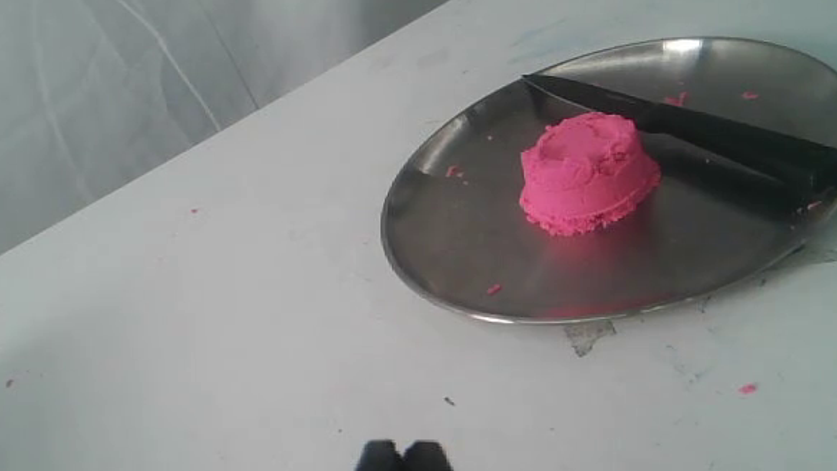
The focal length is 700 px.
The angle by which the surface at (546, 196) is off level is 72°.
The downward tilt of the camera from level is 33°.
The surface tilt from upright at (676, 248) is 87°.
